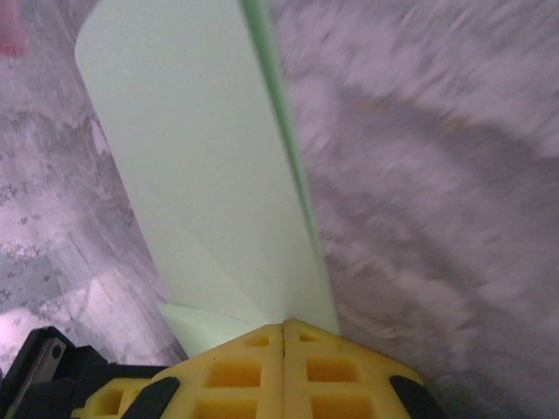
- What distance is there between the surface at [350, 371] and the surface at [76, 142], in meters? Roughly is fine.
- About 0.20 meters
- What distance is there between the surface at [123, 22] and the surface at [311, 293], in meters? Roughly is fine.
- About 0.10 meters
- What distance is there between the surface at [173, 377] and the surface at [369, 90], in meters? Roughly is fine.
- About 0.06 meters
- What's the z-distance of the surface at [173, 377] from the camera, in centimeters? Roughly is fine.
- About 6 centimeters
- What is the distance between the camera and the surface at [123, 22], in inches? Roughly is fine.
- About 4 inches
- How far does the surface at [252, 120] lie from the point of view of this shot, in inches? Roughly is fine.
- About 3 inches
